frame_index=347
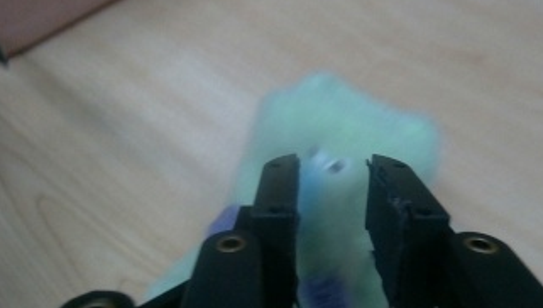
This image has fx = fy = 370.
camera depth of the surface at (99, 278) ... 15.1 cm
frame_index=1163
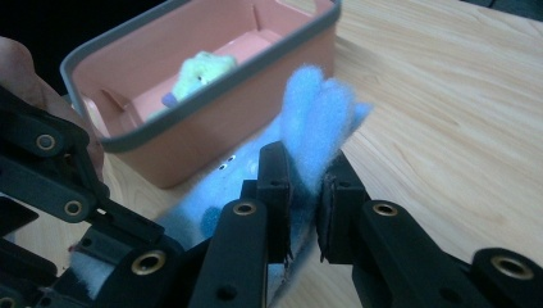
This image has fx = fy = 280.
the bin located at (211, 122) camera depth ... 25.4 cm
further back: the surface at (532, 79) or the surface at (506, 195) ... The surface at (532, 79)
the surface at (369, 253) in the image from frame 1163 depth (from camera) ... 6.6 cm
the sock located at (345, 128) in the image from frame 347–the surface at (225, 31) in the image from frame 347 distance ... 14.5 cm
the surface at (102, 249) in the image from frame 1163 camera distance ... 8.0 cm
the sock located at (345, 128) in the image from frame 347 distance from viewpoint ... 11.9 cm
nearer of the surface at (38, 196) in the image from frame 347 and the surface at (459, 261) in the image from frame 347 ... The surface at (459, 261) in the image from frame 347
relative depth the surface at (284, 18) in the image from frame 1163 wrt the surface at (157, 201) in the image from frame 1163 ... 9.2 cm
